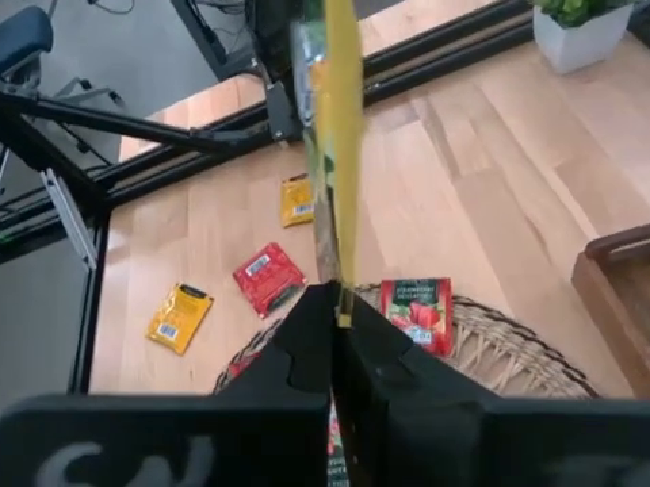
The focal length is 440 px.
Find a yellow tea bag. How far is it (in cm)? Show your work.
Pixel: (179, 317)
Endpoints: (162, 344), (195, 288)
Size in the image = √((195 - 162)² + (344 - 288)²) = 65 px
Actual size ≈ 7.6 cm
Depth = focal length · actual size / size in the image = 440 · 7.6 / 65 = 51.4 cm
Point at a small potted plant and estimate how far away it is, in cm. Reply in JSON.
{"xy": [578, 26], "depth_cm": 43.8}
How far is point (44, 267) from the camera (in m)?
2.101
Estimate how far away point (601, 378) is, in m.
0.339
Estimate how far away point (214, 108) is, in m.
0.722
